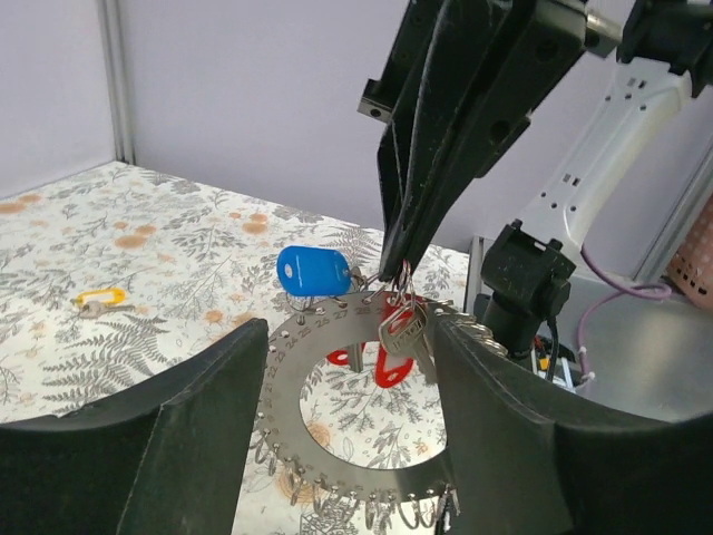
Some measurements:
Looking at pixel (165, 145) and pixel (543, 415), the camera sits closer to pixel (543, 415).
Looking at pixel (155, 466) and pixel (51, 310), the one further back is pixel (51, 310).
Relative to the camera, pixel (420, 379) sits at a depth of 0.466 m.
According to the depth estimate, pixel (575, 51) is 0.153 m from the camera.
